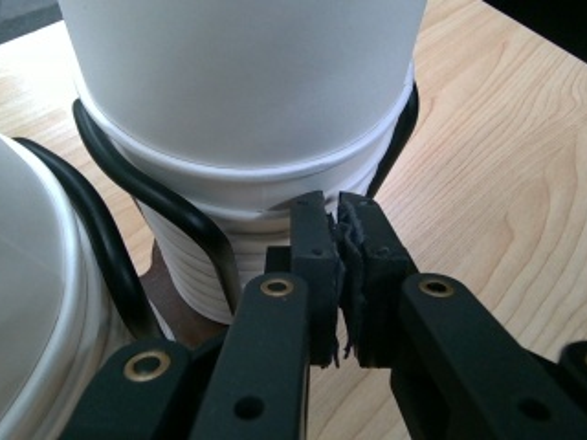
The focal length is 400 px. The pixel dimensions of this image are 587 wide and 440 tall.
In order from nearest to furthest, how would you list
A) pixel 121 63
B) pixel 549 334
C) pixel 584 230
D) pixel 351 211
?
pixel 121 63, pixel 351 211, pixel 549 334, pixel 584 230

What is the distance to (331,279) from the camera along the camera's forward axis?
0.078 metres

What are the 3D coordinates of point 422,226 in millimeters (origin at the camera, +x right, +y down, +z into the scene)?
(82, 4, 252)

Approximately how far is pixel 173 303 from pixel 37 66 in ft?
0.702

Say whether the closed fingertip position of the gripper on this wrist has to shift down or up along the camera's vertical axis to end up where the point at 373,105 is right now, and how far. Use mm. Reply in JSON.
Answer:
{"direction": "up", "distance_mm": 25}

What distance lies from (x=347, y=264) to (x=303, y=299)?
24 mm

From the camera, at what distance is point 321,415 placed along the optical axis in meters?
0.194

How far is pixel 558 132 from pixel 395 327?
0.300 metres

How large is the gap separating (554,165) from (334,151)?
0.273 meters

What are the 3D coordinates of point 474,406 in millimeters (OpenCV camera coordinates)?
(22, 23, 48)

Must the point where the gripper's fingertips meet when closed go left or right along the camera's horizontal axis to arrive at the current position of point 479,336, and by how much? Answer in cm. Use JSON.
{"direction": "right", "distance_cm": 1.8}

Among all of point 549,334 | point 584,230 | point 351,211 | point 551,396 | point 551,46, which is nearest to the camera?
point 551,396

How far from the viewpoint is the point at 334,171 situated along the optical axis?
8.9 cm

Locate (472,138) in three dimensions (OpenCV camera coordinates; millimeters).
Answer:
(131, -60, 292)

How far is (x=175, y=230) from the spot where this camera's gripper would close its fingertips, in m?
0.046

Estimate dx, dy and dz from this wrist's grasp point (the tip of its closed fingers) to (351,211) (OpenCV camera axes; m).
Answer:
(0.004, -0.004, -0.017)

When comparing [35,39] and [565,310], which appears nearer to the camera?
[565,310]

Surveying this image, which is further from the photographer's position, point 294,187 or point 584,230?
point 584,230

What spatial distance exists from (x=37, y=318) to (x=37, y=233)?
1.6cm

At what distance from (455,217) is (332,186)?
7.43 inches

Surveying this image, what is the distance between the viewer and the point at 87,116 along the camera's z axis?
3.45 inches

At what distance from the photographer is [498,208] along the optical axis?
0.264m

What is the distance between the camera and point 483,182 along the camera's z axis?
0.274 metres

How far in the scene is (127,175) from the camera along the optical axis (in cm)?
8.5

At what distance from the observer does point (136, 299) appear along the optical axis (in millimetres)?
92

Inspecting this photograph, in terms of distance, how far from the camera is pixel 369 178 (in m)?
0.110
